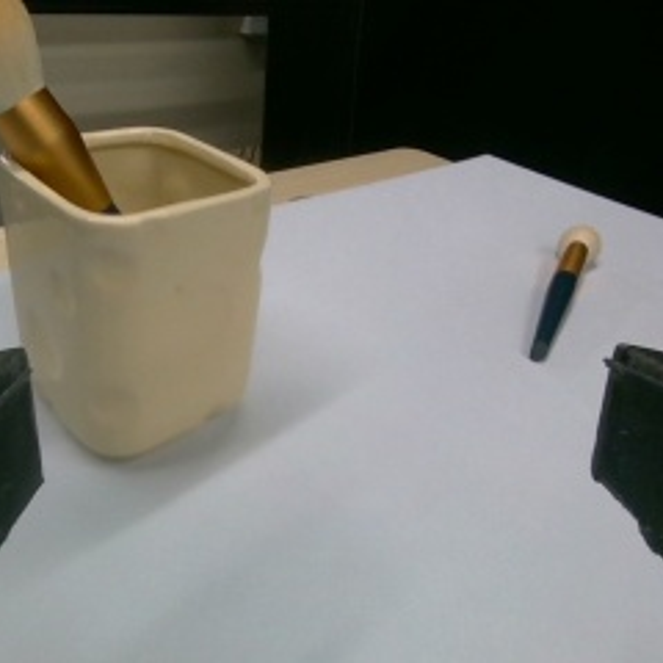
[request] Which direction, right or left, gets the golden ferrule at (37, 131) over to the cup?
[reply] right
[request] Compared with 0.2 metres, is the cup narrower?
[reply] Yes
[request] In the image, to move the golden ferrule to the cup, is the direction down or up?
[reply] down
